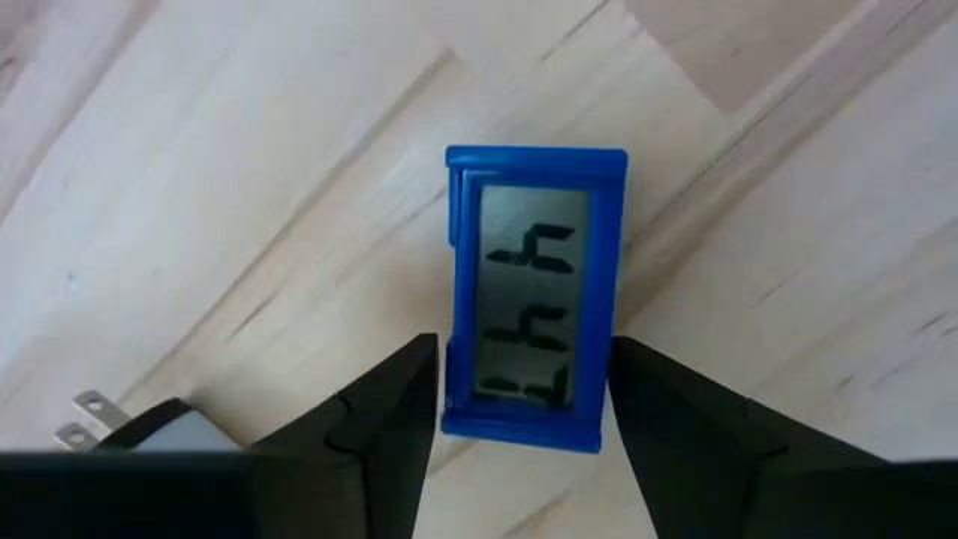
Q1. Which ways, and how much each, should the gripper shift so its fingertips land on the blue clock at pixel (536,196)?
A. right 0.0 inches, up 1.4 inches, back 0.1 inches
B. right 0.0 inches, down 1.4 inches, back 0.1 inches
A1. A

